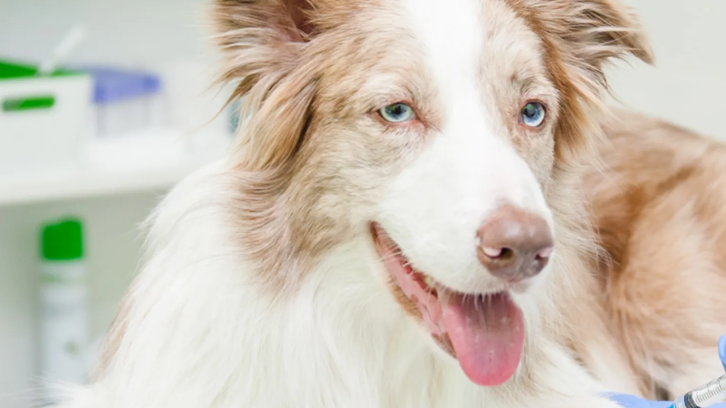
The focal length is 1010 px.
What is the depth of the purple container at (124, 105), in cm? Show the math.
Opposite edges: (92, 101), (165, 101)
Physical size ≈ 18.0 cm
Size in pixels = 165 - 92 = 73 px
Distance = focal length × physical size / size in pixels = 1010 × 18.0 / 73 = 249.0 cm
